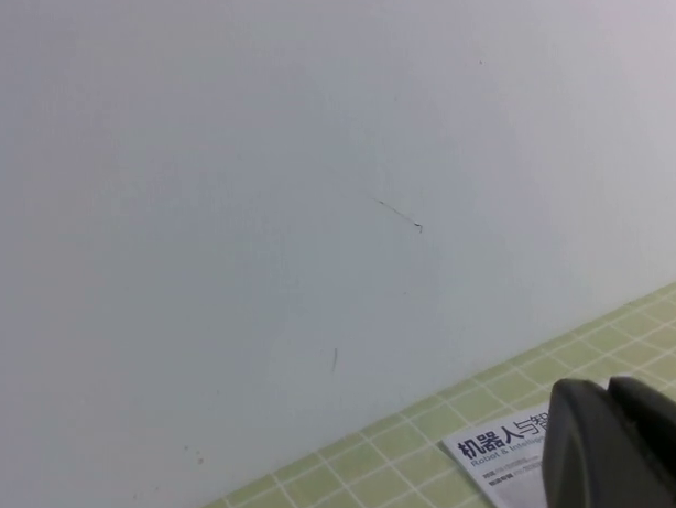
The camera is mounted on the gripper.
What's the camera's distance to the book seen at column 500, row 455? In cm, please.
About 61.3 cm
What's the camera's distance to the spot at pixel column 104, row 228? In cm, please.
About 51.6 cm
What's the camera's distance to the spot at pixel column 591, row 355? In cm, please.
About 74.4 cm
What's the camera's distance to the spot at pixel column 460, row 293? In cm, please.
About 70.2 cm
